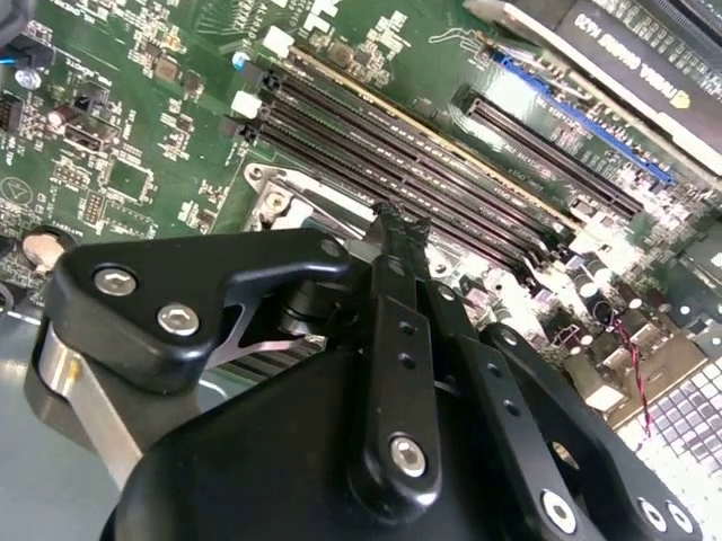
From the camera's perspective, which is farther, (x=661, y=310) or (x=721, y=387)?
(x=661, y=310)

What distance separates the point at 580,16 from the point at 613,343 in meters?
0.179

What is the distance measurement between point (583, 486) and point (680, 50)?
0.159 metres

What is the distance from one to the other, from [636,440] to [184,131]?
24.6 cm

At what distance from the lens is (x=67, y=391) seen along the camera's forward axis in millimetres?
75

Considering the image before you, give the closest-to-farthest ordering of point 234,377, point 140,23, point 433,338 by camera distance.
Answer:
point 433,338 < point 140,23 < point 234,377

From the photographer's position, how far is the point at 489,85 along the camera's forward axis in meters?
0.167

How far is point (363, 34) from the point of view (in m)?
0.158

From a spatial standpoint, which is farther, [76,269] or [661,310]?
[661,310]

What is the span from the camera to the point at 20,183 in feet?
0.609

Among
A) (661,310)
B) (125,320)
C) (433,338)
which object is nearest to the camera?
(125,320)

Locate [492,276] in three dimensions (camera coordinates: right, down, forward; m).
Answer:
(0.064, 0.004, 0.215)

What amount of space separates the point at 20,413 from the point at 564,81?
233 mm

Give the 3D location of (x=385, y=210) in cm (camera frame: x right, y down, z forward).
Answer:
(0.9, -2.0, 15.6)

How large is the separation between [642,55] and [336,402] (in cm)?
10.0

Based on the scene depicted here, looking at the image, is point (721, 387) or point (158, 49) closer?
point (158, 49)

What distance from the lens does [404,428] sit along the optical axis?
6.6cm

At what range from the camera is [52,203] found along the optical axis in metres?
0.191

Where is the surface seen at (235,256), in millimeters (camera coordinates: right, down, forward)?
(-26, -2, 93)

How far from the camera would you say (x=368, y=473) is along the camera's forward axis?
0.059 meters

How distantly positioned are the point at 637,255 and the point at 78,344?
8.89 inches

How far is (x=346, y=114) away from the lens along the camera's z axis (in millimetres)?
167

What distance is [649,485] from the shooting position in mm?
84
